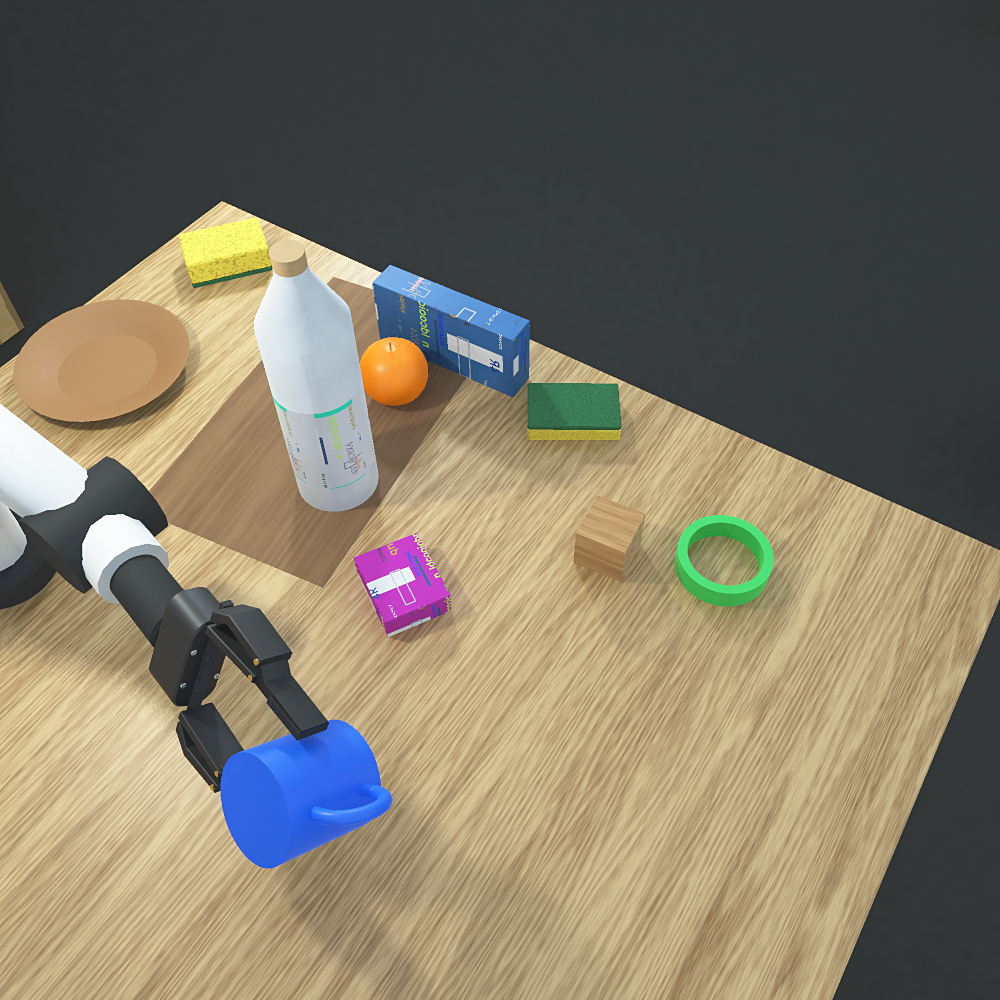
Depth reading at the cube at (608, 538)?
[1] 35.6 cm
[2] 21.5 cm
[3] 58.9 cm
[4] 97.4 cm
4
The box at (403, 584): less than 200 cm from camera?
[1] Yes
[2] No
1
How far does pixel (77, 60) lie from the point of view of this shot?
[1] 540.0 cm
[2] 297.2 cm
2
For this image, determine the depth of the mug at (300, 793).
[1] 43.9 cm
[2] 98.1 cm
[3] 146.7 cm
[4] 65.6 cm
4
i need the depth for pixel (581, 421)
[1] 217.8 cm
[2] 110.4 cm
2
